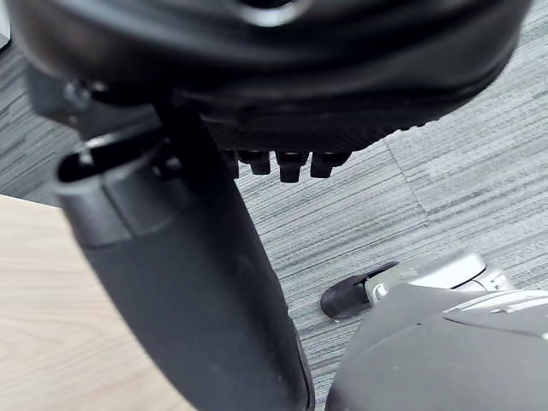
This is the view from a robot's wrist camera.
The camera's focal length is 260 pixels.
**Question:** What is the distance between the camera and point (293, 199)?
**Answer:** 64.2 cm

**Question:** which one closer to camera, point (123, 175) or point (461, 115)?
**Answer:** point (123, 175)

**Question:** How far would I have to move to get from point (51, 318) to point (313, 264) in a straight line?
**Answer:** 46.6 cm

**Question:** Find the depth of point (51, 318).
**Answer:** 35.5 cm

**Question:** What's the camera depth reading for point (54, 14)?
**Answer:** 3.9 cm

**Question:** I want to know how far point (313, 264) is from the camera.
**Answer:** 59.9 cm

